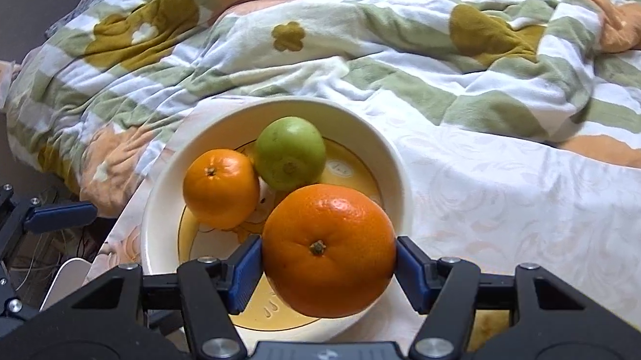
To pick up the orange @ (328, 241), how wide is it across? Best guess: 4.7 cm.
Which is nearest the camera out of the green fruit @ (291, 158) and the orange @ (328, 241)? The orange is closer.
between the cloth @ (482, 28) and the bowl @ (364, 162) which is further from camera The cloth is further.
